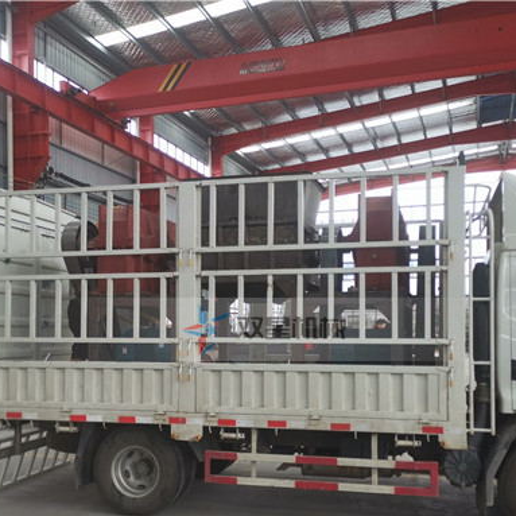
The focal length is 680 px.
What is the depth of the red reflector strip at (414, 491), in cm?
509.7
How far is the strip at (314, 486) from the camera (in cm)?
527.4
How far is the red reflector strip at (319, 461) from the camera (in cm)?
527.7
